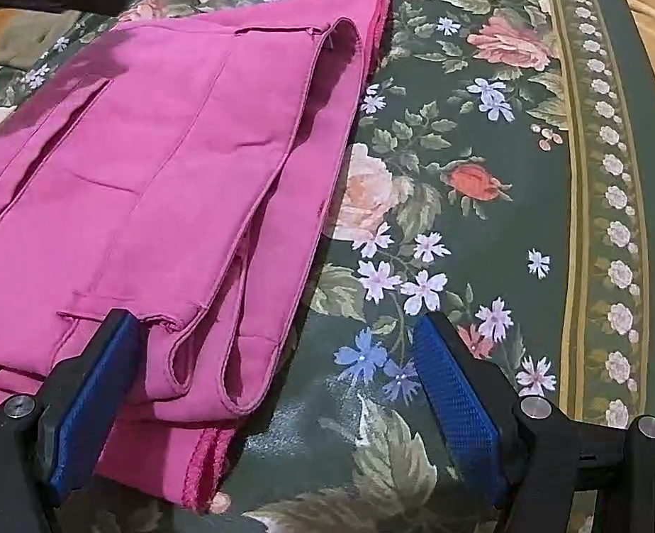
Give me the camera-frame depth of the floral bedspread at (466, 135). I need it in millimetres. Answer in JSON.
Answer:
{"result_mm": 171}
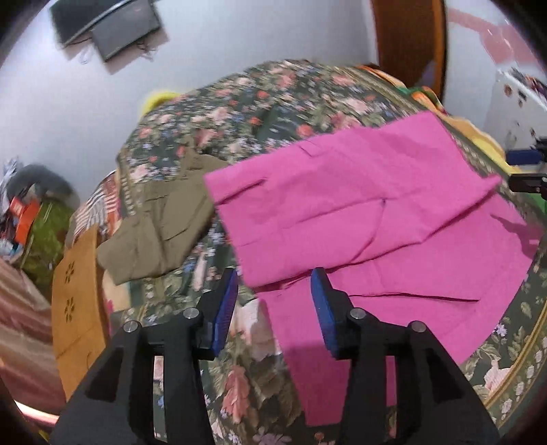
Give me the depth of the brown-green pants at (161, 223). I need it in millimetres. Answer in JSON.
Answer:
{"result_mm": 374}
